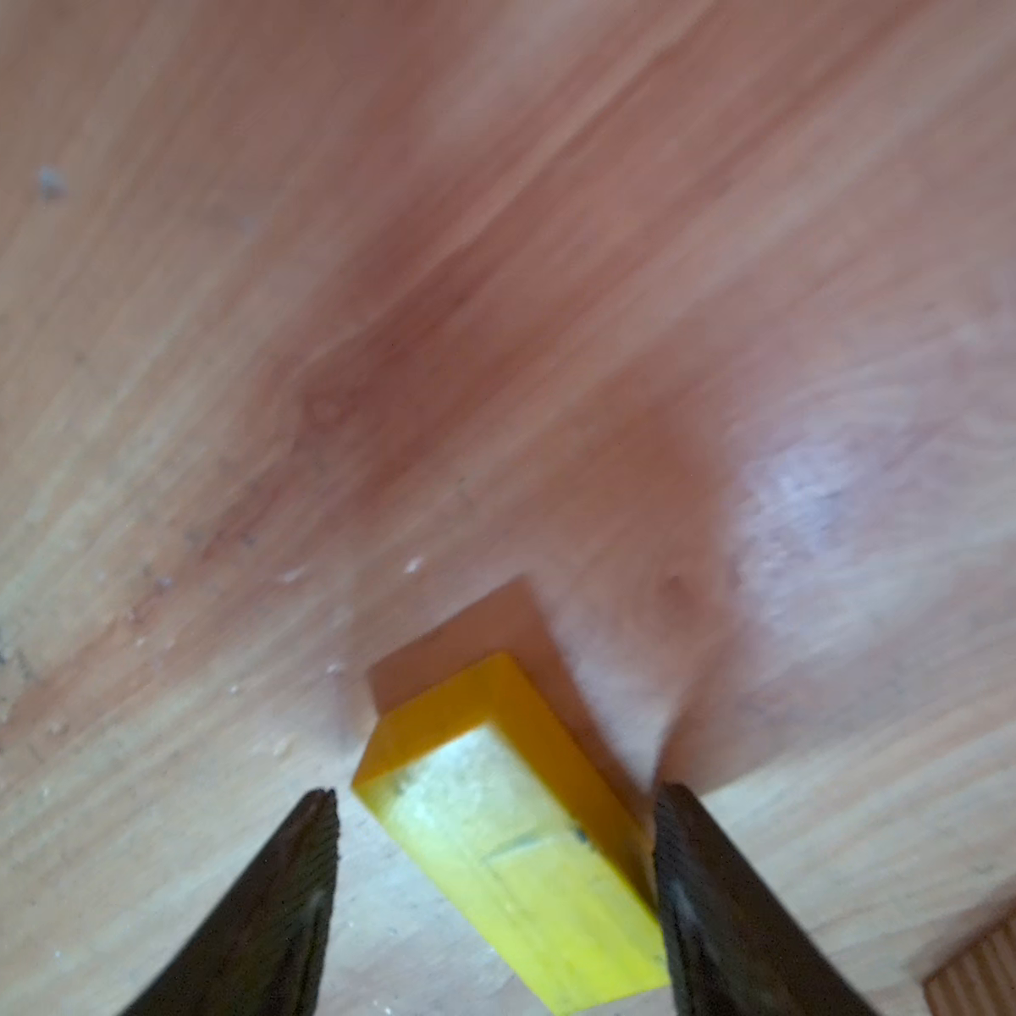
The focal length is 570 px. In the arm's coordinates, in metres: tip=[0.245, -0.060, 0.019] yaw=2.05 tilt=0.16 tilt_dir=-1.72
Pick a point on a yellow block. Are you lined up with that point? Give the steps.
Yellow block: pixel (478, 785)
Going straight down, the gripper lands at: (503, 821)
Error right in the picture: about -0.004 m
Error up in the picture: about 0.012 m
Picture right, in the arm's axes = (cos(yaw), sin(yaw)) = (cos(2.05), sin(2.05)) = (-0.461, 0.887)
Picture up, in the arm's axes = (-sin(yaw), cos(yaw)) = (-0.887, -0.461)
Move = error right * picture right + error up * picture up = -0.004 * (-0.461, 0.887) + 0.012 * (-0.887, -0.461) = (-0.009, -0.009) m
New position = tip + move = (0.245, -0.060) + (-0.009, -0.009) = (0.236, -0.069) m
Length of the move = sqrt((-0.009)^2 + (-0.009)^2) = 0.013 m
Lined up (within 0.02 m)? 0.013 < 0.02, so yes
